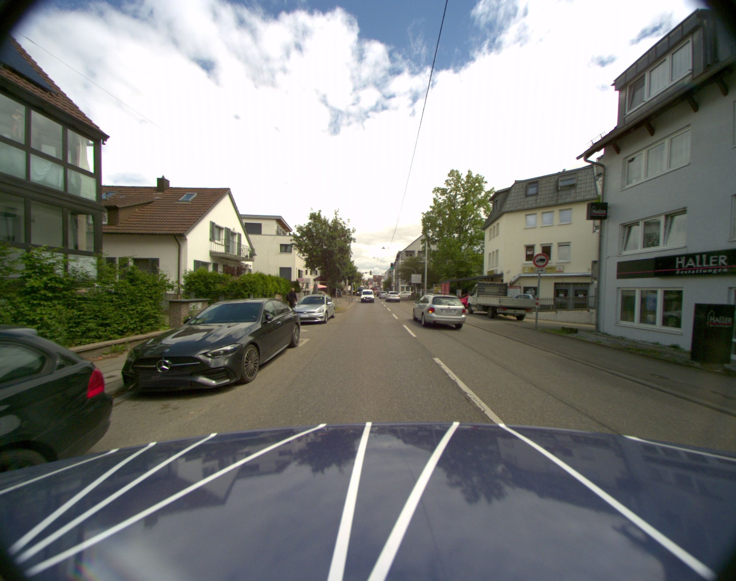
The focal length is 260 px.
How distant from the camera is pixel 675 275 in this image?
27.8ft

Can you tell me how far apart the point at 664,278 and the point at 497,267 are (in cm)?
1855

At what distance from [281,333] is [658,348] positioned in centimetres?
1225

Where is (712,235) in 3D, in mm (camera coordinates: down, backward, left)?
(-1703, -7552, -10030)

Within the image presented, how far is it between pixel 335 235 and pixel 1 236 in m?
13.3

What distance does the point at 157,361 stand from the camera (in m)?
3.71

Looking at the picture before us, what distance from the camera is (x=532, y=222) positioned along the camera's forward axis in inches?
931

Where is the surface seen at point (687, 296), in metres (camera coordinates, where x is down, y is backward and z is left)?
(0.09, -8.12, -9.99)

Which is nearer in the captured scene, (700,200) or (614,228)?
(700,200)

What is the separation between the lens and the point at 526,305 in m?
14.2

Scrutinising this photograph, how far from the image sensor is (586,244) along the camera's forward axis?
823 inches

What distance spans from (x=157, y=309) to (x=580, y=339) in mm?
14758

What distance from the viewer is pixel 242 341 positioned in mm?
4581

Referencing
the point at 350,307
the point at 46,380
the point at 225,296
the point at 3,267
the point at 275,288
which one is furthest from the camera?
the point at 350,307

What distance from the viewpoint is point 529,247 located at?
27.3 meters

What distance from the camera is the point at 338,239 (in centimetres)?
1753

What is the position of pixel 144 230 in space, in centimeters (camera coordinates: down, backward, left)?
(-366, -1512, 1315)

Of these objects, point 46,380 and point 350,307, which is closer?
point 46,380

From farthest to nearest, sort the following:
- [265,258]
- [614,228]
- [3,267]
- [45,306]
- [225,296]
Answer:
[265,258]
[225,296]
[614,228]
[45,306]
[3,267]

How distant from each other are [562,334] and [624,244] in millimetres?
4276

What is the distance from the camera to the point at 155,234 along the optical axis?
48.4 feet

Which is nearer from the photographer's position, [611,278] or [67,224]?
[67,224]

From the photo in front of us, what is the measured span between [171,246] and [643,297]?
24.0 meters
